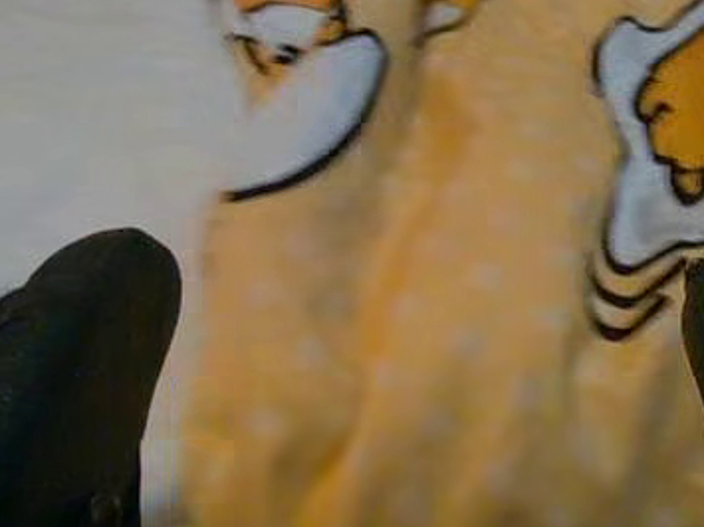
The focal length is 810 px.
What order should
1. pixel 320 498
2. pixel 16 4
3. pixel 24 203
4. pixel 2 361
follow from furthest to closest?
pixel 16 4, pixel 24 203, pixel 320 498, pixel 2 361

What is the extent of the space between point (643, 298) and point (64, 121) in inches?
12.63

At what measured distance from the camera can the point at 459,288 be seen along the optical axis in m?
0.292

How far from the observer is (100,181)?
405 mm

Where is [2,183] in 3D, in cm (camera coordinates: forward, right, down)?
(41.3, -17.7, -4.1)

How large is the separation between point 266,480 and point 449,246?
107mm

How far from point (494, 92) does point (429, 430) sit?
17.7 cm

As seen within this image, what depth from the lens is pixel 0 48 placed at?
1.716ft

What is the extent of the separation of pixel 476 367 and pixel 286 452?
0.069 meters

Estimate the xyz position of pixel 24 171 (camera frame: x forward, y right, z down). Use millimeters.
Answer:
(418, -168, -47)

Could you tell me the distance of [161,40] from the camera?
0.504 metres

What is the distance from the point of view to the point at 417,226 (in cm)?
31.9

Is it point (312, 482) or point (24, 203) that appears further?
point (24, 203)

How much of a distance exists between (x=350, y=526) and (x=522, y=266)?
0.109m

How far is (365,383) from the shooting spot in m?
0.277

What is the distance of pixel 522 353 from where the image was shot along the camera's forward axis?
278 mm

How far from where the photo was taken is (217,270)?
298mm

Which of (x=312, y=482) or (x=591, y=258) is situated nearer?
(x=312, y=482)

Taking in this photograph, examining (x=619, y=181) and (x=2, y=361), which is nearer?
(x=2, y=361)

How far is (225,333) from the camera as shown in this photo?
11.26 inches

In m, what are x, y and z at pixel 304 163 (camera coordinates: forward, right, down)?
(0.316, -0.018, -0.039)

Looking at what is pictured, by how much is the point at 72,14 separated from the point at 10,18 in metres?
0.045

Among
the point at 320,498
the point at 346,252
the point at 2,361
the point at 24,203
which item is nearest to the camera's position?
the point at 2,361
